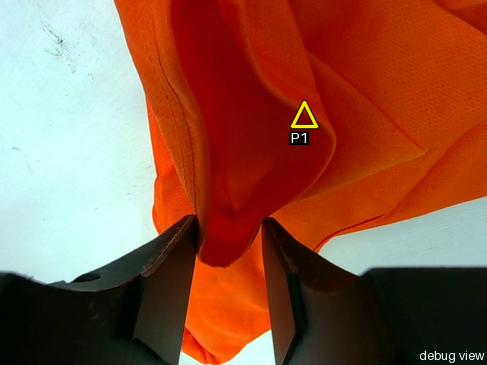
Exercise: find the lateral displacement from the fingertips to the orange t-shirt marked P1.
Right by 3 centimetres.
